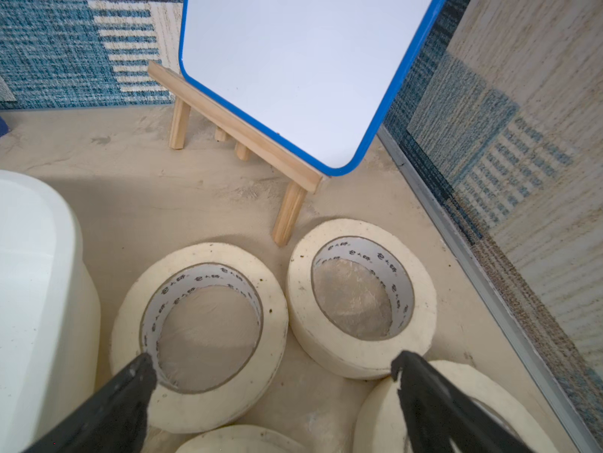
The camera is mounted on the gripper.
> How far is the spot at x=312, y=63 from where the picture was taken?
0.180 m
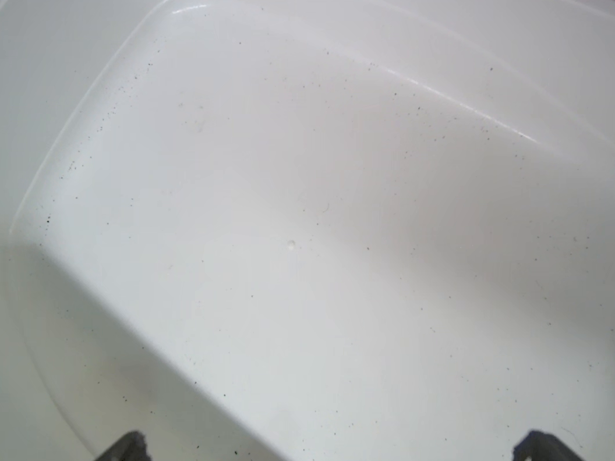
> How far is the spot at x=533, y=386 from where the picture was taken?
0.220 m
